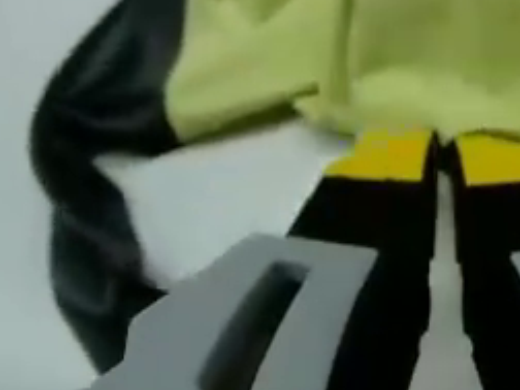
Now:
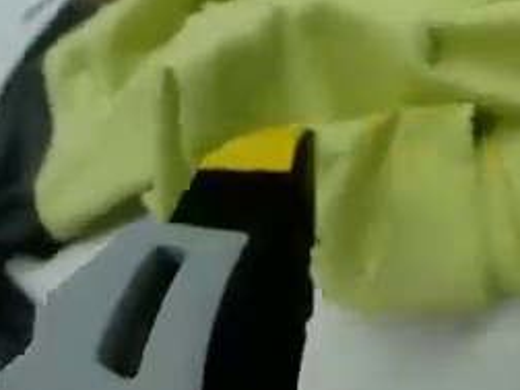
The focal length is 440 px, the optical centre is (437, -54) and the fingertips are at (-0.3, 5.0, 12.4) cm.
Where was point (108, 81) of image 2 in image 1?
[255, 9]
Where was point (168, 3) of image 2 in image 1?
out of view
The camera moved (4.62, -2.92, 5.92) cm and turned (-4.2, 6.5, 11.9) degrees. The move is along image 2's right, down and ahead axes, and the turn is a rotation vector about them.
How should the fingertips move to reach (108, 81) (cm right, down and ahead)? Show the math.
Same point in image 1: (255, 9)
Lens distortion: too large to triangulate
Depth ≈ 17.4 cm
Right of the camera ≈ -17.3 cm
Down from the camera ≈ 7.1 cm
Offset = (right, down, depth) - fingertips = (-17.3, 7.1, 17.4) - (-0.3, 5.0, 12.4) = (-17.0, 2.1, 5.0) cm
Would the fingertips close on that exact spot? no
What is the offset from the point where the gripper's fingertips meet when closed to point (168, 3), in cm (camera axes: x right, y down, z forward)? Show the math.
Same point in image 1: out of view, so can't triangulate
Depth ≈ 20.3 cm
Right of the camera ≈ -14.5 cm
Down from the camera ≈ 3.0 cm
Offset = (right, down, depth) - fingertips = (-14.5, 3.0, 20.3) - (-0.3, 5.0, 12.4) = (-14.2, -2.0, 7.9) cm
Would the fingertips close on that exact spot? no
